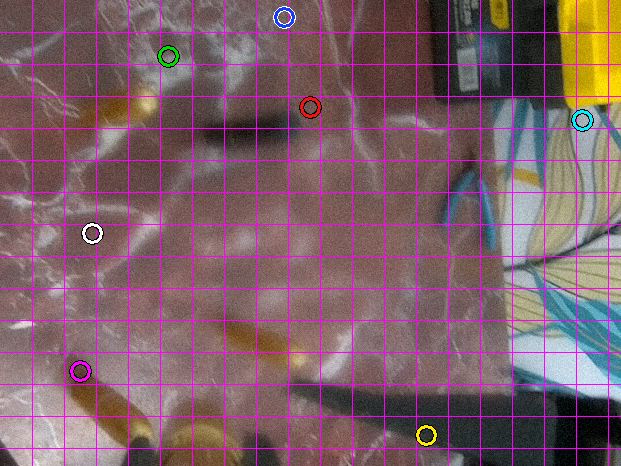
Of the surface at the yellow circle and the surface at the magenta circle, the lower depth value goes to the surface at the yellow circle.
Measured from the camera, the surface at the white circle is 30.4 cm away.
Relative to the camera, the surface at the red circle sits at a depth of 45.6 cm.
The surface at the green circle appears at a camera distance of 33.8 cm.
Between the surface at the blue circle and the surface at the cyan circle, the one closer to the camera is the surface at the blue circle.
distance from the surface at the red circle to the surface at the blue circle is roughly 7.7 cm
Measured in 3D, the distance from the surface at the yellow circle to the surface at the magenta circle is 22.1 cm.
